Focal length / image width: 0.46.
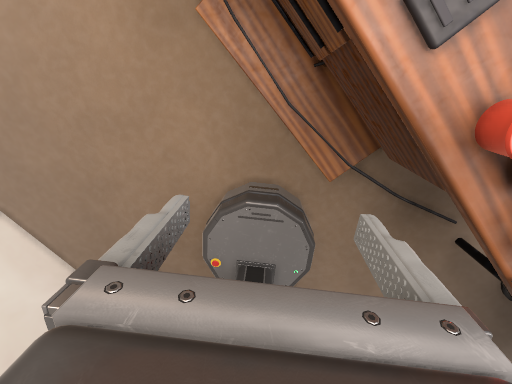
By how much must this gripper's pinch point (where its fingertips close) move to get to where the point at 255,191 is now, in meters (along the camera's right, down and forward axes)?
(-0.013, -0.019, 0.931)

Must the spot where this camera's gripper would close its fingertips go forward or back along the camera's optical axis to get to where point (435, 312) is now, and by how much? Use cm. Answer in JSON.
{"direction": "back", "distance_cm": 9.3}

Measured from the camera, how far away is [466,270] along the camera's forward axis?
4.450 ft

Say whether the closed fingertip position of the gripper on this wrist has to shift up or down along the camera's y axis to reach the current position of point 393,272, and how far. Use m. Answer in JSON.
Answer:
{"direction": "down", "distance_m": 0.020}

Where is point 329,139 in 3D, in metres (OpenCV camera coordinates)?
(0.340, -0.243, 1.128)

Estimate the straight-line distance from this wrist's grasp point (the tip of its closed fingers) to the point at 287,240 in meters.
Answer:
0.93

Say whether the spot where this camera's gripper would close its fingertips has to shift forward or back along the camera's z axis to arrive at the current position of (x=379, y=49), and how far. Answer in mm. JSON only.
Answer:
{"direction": "forward", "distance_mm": 203}

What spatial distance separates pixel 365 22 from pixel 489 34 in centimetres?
17.6

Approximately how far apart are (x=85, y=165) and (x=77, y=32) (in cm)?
60.8

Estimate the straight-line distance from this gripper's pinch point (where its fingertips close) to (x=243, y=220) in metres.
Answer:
0.89

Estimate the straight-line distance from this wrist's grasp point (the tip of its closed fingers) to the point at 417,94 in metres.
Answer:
0.37

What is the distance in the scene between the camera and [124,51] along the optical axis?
106.4 cm

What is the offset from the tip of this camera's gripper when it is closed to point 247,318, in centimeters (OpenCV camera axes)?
(-1.3, 1.5, -10.0)

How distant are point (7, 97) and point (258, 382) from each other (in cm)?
172.0

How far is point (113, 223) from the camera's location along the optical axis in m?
1.41

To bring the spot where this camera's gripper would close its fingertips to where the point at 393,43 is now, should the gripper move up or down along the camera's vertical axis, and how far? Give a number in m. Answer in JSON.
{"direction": "up", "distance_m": 0.237}

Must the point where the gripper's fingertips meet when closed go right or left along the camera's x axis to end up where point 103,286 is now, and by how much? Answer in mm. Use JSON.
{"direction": "left", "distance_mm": 53}

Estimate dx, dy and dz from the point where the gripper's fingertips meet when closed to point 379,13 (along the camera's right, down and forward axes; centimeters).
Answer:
(16.6, -27.3, 18.7)

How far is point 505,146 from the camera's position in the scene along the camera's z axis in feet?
1.12

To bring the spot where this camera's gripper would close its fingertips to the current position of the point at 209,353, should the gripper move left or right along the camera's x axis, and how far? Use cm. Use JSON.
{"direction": "left", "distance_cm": 2.1}
